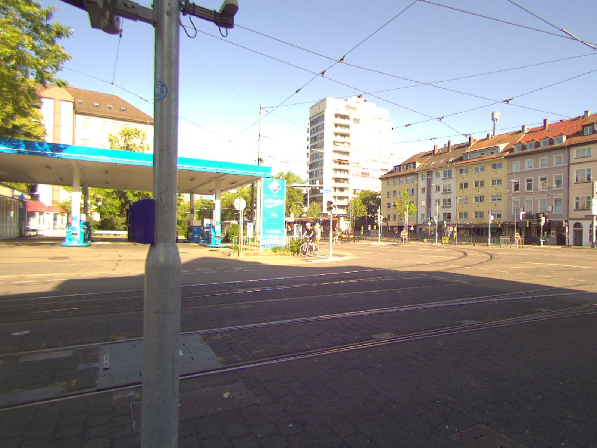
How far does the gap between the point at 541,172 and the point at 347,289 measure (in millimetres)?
61151

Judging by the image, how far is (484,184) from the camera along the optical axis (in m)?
64.7

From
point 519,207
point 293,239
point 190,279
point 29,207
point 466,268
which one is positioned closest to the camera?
point 190,279

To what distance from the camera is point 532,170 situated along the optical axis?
5691cm

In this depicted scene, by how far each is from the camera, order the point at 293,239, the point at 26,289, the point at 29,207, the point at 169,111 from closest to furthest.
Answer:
the point at 169,111, the point at 26,289, the point at 293,239, the point at 29,207

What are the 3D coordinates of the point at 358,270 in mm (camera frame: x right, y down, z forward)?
(1936, 1417, 11621)

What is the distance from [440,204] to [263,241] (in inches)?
2464

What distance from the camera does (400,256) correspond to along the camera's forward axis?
713 inches

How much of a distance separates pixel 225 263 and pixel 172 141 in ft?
44.5

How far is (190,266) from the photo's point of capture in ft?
45.3

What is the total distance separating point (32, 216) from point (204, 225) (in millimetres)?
33842

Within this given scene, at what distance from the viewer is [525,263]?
46.9 feet

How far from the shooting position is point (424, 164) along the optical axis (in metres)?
78.2

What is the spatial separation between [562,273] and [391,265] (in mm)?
5392

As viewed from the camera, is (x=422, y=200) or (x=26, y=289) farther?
(x=422, y=200)

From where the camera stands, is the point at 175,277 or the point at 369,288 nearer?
the point at 369,288

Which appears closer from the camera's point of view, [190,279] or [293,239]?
[190,279]

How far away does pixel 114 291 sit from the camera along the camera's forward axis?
773cm

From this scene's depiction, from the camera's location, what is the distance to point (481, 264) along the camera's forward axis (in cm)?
1364

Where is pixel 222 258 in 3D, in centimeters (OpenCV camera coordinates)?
(-330, 145, 1624)

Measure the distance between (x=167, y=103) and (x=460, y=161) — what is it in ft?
244

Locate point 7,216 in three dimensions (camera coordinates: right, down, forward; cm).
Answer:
(-2443, -62, 3270)

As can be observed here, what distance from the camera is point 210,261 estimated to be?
15.3m
